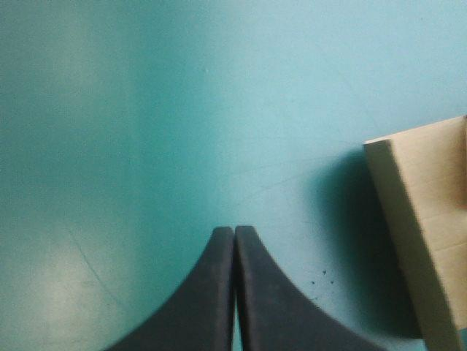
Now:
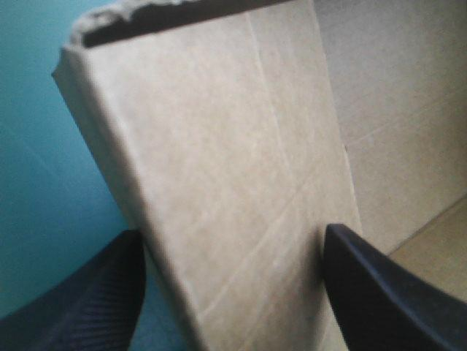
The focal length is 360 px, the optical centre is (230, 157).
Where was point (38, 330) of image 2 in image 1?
on the gripper
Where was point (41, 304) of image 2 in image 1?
on the gripper
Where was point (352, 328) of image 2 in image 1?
on the gripper
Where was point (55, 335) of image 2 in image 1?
on the gripper
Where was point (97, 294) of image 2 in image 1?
on the gripper
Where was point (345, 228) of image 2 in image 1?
on the gripper
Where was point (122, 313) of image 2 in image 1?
on the gripper
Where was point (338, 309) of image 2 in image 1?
on the gripper
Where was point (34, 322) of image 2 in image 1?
on the gripper
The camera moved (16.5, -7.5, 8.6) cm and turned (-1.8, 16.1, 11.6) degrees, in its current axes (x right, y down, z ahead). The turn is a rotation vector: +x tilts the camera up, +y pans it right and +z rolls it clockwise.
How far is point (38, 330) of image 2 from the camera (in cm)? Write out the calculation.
Match in image 1: it moves with the camera, so can't triangulate
Depth by eye ≈ 6.6 cm
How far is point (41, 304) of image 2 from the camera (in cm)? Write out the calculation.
Match in image 1: it moves with the camera, so can't triangulate
Depth by eye ≈ 7.6 cm
